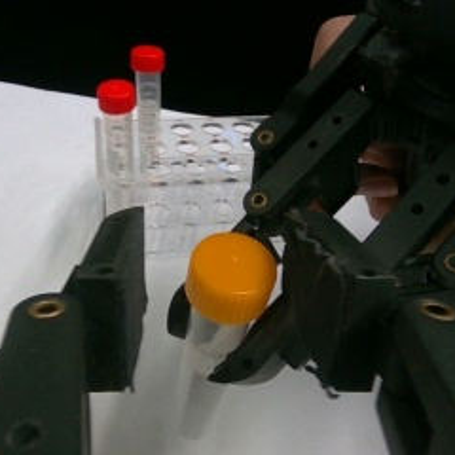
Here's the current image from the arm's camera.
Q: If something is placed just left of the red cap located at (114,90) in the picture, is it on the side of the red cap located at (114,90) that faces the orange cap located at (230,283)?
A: No.
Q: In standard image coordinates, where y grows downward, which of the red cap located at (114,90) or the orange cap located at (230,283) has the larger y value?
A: The orange cap.
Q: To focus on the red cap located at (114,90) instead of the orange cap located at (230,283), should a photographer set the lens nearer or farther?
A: Farther.
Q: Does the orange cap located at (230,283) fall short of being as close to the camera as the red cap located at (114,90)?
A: No.
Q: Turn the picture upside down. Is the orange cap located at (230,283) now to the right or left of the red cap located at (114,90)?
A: Left.
